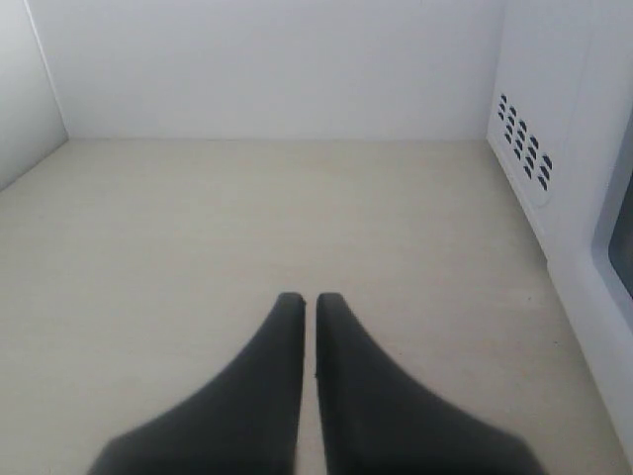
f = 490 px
between the surface at (135, 125) and the surface at (351, 191) which is further from camera
Answer in a sentence.
In terms of distance to the camera, between the surface at (135, 125) and the surface at (351, 191) the larger belongs to the surface at (135, 125).
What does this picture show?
It shows an empty, pale beige surface enclosed by white walls, with two dark gripper fingers at the bottom and a vented panel on the right.
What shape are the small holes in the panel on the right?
They look like small ovals.
Where along the depth axis is the white wall near (267, 68), counting from the camera? Answer in a sentence.
The camera is separated from the white wall near (267, 68) by 24.4 inches.
Which of the surface at (108, 345) and the surface at (355, 61) is at the greater distance from the camera? Answer in a sentence.
Of the surface at (108, 345) and the surface at (355, 61), the more distant from the viewpoint is the surface at (355, 61).
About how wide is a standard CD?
A standard CD is about 12 centimetres across.
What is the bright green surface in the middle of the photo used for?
The surface isn't bright green; it's pale beige, and nothing is on it to show its use.
